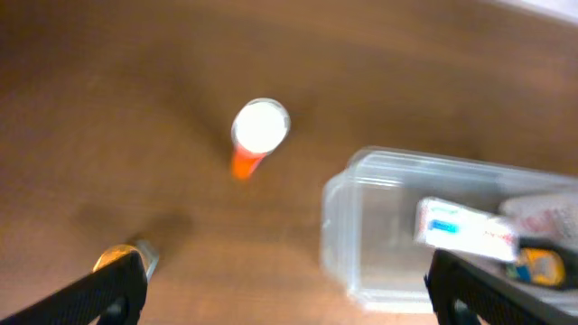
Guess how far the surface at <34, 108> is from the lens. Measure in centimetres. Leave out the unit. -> 30
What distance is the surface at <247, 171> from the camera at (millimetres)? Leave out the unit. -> 305
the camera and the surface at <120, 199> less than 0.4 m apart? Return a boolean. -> True
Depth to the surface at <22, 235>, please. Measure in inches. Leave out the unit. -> 11
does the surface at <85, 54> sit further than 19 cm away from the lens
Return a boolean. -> True
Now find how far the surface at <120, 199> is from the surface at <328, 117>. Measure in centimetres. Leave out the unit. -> 26
